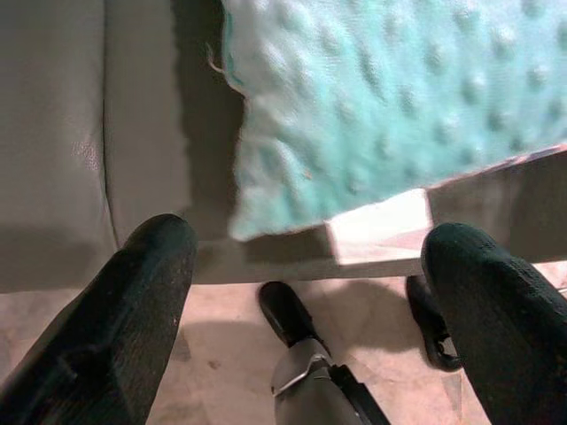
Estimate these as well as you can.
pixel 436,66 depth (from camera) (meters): 0.14
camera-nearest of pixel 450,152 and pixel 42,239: pixel 450,152
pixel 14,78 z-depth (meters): 0.26
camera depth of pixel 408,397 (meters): 0.72
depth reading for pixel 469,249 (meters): 0.08
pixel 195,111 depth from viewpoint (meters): 0.26
